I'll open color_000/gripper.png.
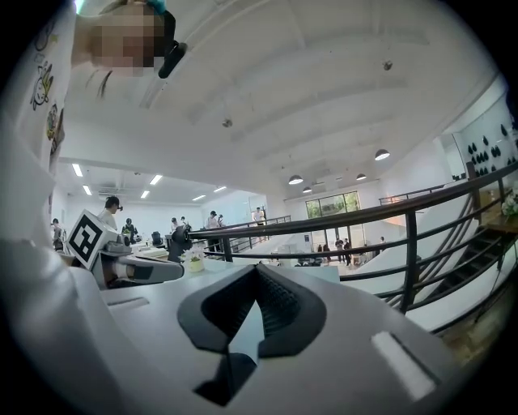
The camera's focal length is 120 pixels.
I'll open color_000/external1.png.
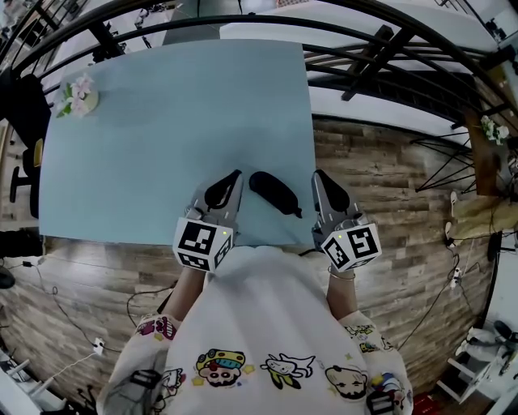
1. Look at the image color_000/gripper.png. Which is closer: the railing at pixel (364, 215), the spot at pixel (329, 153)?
the railing at pixel (364, 215)
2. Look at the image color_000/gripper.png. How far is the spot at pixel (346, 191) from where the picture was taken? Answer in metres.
5.86 meters
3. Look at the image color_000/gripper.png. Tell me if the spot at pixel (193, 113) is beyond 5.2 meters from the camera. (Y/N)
N
